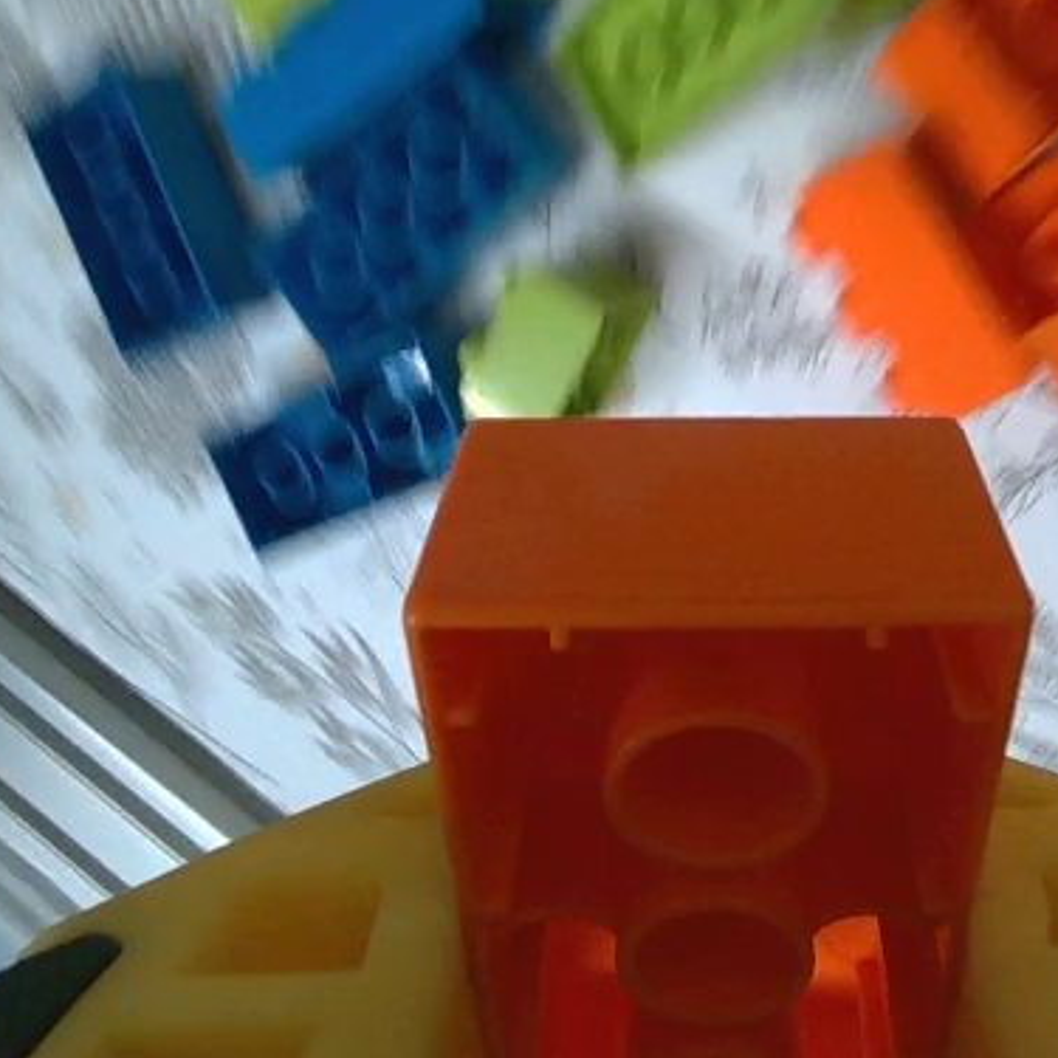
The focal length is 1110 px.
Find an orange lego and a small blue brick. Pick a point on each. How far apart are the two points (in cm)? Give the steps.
Orange lego: at (720, 864), depth ≈ 5.9 cm
Small blue brick: at (150, 201), depth ≈ 24.4 cm
Gap in the image plane ≈ 13.9 cm
Depth gap = 24.4 - 5.9 = 18.5 cm
Distance = √(gap in the image plane² + depth gap²) = √(13.9² + 18.5²) = 23.1 cm
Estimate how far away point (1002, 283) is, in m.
0.188
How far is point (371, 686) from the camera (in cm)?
27.4
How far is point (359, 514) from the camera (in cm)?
23.9
